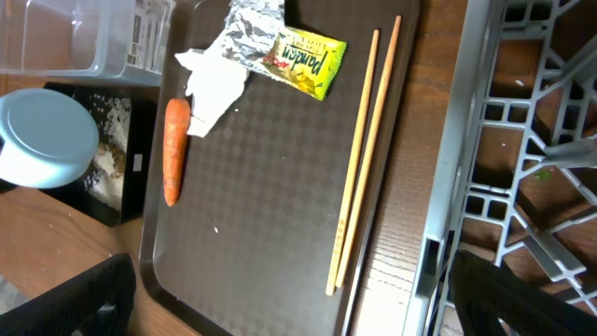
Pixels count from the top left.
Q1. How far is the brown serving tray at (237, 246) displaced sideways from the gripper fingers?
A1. It comes to 6.7 cm to the left.

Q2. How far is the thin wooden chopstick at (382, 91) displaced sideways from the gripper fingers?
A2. It comes to 7.2 cm to the right.

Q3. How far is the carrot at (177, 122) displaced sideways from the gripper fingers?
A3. It comes to 14.3 cm to the left.

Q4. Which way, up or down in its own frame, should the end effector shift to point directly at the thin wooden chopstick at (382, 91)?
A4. Move the gripper up.

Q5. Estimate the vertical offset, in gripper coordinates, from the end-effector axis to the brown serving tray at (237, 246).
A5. The gripper should go 15.3 cm down.

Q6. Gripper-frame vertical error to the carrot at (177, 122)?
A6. It's 3.1 cm down in the gripper's frame.

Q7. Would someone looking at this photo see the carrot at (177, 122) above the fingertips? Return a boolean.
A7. True.

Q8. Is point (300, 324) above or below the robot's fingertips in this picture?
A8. Point (300, 324) appears below the robot's fingertips in the picture.

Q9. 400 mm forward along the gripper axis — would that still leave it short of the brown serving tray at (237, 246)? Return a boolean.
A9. False

